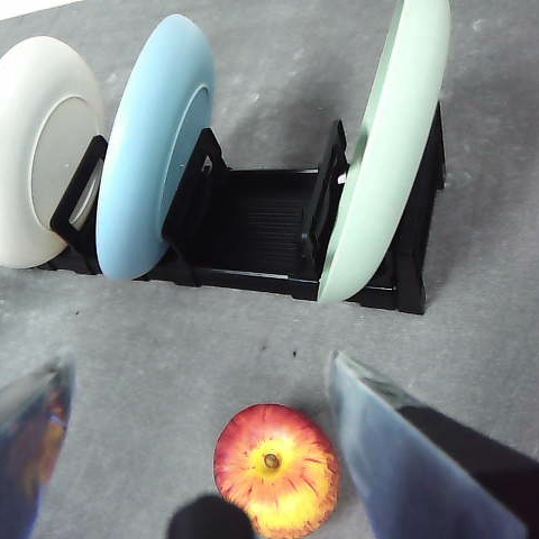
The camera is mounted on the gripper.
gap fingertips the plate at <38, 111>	33.9 centimetres
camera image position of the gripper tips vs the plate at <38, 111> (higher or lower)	Lower
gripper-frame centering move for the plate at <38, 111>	Left: 13.1 centimetres; up: 4.2 centimetres
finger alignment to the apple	Right: 4.0 centimetres; down: 12.5 centimetres
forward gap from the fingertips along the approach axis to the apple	10.5 centimetres
